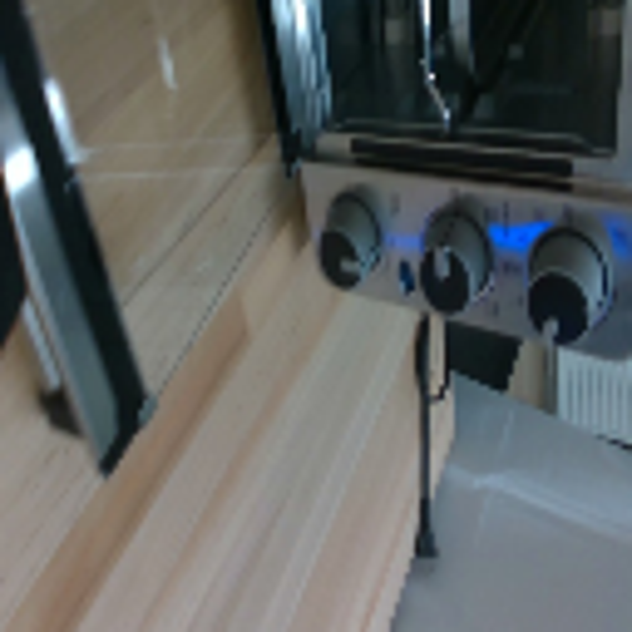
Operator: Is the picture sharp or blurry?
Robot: The picture is blurry, with little fine detail.
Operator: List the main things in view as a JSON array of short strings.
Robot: ["silver appliance with a dark glass front", "three control knobs", "pale wooden surface", "slanted dark and silver bar", "thin black upright piece", "grey surface", "white ridged object"]
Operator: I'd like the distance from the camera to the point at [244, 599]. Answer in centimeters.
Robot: approx. 41.9 centimeters
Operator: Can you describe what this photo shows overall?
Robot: A silver appliance that looks like a toaster oven, with a dark glass front and three knobs, sits at the upper right on a pale wooden surface. A dark and silver bar slants down the left side, and a grey surface is visible at the lower right. Blue light shows on the appliance's panel around the knobs.
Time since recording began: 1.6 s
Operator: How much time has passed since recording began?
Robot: 1.6 s have passed since recording began.
